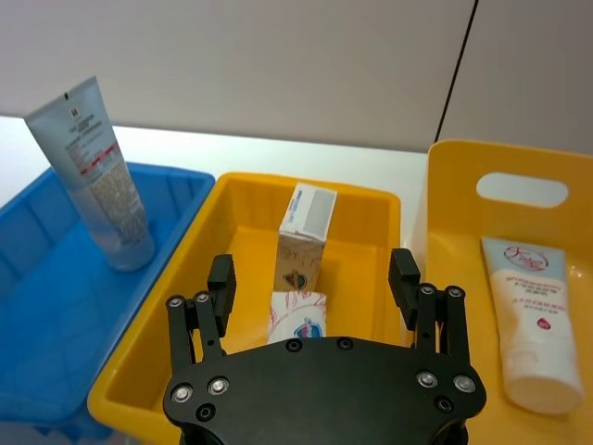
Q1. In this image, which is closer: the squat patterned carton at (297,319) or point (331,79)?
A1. squat patterned carton at (297,319)

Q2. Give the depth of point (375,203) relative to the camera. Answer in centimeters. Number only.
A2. 35.2

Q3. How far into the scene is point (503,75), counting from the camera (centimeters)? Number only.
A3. 44.5

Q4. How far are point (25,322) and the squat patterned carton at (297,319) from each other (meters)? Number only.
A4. 0.265

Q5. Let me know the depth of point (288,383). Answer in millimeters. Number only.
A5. 108

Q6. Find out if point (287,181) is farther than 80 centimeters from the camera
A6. no

